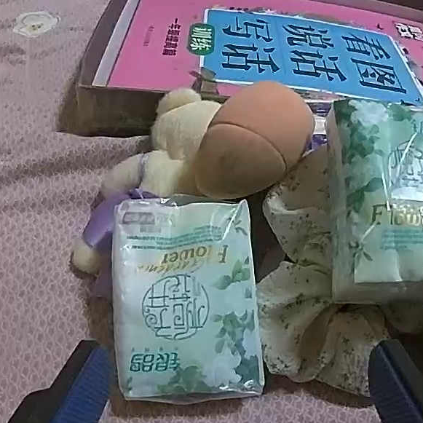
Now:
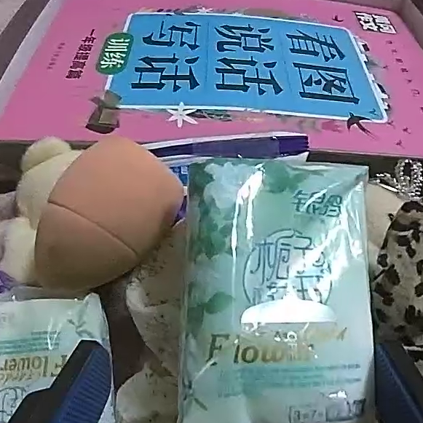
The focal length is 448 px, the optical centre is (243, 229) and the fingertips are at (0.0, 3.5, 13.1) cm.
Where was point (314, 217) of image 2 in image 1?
out of view
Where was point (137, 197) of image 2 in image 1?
[292, 123]
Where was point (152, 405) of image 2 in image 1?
[296, 289]
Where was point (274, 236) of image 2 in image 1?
[402, 146]
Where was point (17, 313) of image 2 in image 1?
[176, 215]
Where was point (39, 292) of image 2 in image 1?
[197, 198]
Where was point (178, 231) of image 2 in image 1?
[313, 155]
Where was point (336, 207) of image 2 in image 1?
out of view
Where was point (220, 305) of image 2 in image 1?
[376, 186]
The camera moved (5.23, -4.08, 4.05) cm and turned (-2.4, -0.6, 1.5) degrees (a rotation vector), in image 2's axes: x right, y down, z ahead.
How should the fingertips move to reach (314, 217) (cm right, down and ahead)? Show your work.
Match in image 1: out of view, so can't triangulate
Depth: about 12.1 cm
Right of the camera = (x - centre x) * depth / focal length = (314 - 243) * 12.1 / 448 = 1.9 cm
Down from the camera = (y - centre y) * depth / focal length = (217 - 229) * 12.1 / 448 = -0.3 cm
From the fingertips = (right, down, depth) - fingertips = (1.9, -0.3, 12.1) - (0.0, 3.5, 13.1) = (1.9, -3.8, -1.0) cm
If I closed now, would that point be between the fingertips? no
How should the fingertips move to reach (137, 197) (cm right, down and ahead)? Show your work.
Match in image 1: (292, 123)
Lens distortion: small
Corrected for the turn = (292, 123) rotated by (2.4, 0.6, -1.5) degrees = (294, 102)
Disparity in x = 294 - 137 = 157 px
Pixels from centre = 294 - 243 = 51 px
Depth = (focal length * move right - pixels from centre * move ahead) / disparity = (448 * 5.23 - 51 * 4.05) / 157 = (2343.04 - 206.55) / 157 = 2136.49 / 157 = 13.6 cm
Right of the camera = (x - centre x) * depth / focal length = (137 - 243) * 13.6 / 448 = -3.2 cm
Down from the camera = (y - centre y) * depth / focal length = (197 - 229) * 13.6 / 448 = -1.0 cm
From the fingertips = (right, down, depth) - fingertips = (-3.2, -1.0, 13.6) - (0.0, 3.5, 13.1) = (-3.2, -4.5, 0.5) cm
If I closed now, would that point be between the fingertips? no
